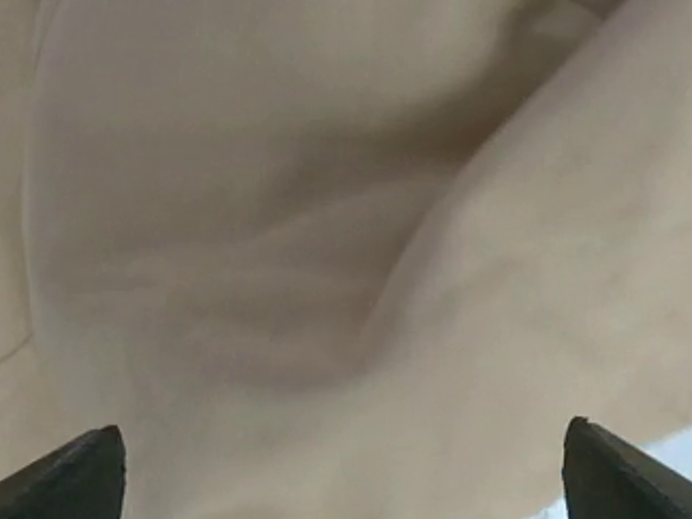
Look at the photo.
Does the ray from the fingers go within 0.03 m of the tan cloth near column 372, row 216?
A. No B. Yes
B
0.1 m forward along the gripper axis — would that still leave it short of the tan cloth near column 372, row 216?
A. Yes B. No
B
